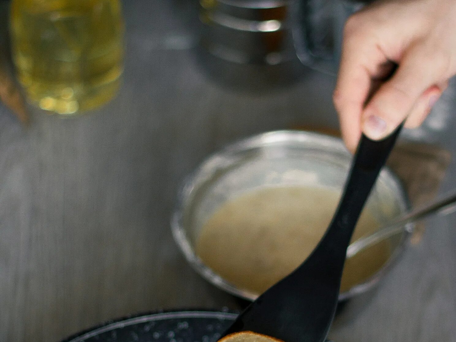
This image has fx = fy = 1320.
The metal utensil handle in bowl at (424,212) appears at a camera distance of 96.5 centimetres.
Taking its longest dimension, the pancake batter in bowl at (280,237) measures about 14.3 centimetres.
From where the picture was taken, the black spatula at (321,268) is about 88.2 centimetres away.
